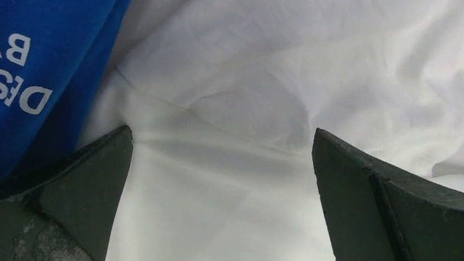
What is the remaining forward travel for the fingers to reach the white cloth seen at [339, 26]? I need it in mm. 46 mm
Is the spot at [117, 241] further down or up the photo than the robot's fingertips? down
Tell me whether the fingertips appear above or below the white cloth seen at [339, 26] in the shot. below
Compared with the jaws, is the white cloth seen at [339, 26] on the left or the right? right
